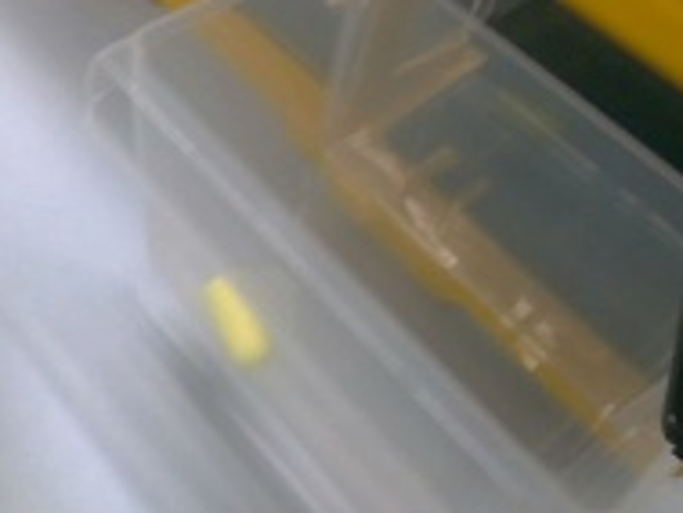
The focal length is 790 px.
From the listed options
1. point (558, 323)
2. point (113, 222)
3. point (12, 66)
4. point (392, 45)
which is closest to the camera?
point (392, 45)

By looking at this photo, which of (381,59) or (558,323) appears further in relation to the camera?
(558,323)

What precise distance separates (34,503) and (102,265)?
0.241 feet

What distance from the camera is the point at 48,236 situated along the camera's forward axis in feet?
0.776

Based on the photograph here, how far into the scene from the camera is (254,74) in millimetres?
188

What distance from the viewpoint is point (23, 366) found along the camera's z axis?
21.3 cm

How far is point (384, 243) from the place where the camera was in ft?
0.825

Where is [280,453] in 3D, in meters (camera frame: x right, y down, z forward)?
(-0.017, 0.054, 0.215)

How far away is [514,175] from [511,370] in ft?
0.228

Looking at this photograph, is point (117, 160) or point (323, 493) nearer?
point (323, 493)

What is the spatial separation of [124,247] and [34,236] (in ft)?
0.093

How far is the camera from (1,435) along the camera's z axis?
0.202 meters

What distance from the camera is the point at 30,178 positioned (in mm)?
246

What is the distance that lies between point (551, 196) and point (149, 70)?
0.333 feet

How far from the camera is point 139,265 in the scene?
23.8cm

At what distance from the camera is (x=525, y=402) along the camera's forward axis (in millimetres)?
239

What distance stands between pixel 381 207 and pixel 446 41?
7.3 cm

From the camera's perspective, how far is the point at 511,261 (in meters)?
0.222

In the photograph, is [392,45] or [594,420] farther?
[594,420]

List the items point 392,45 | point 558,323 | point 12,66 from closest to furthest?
point 392,45, point 558,323, point 12,66

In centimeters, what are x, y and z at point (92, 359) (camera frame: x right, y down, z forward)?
(-7.2, 3.0, 21.9)

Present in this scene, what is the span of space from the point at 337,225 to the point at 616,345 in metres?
0.091

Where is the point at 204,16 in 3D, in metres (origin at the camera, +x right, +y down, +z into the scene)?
(-0.028, -0.049, 0.155)
